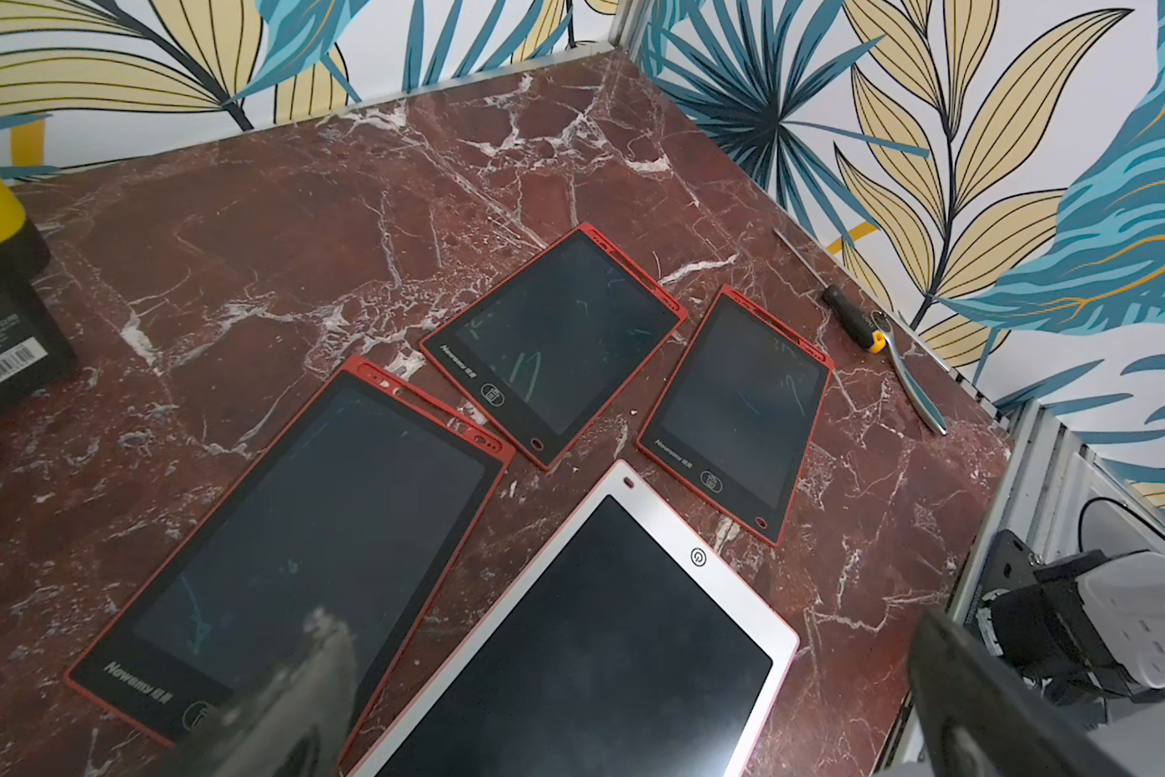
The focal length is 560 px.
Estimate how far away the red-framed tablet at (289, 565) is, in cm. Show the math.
Physical size ~ 14.4 cm
Edge pixels: (218, 502), (395, 658)
Size in the image = sqrt((395 - 218)**2 + (658 - 502)**2) = 236 px
Depth = focal length * physical size / size in the image = 560 * 14.4 / 236 = 34.2 cm
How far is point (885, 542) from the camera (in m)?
0.509
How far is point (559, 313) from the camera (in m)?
0.520
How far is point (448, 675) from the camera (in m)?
0.342
